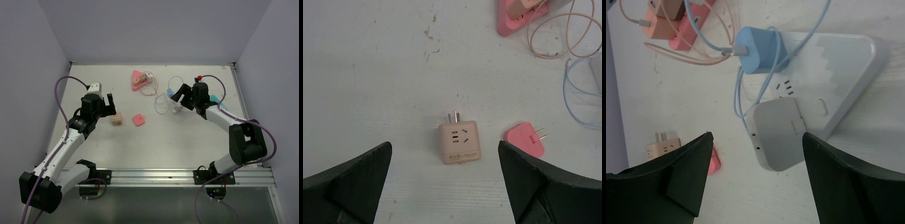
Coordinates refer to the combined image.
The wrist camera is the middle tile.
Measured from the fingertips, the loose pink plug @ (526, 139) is 0.213 meters away.
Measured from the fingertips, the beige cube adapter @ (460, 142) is 0.108 meters away.
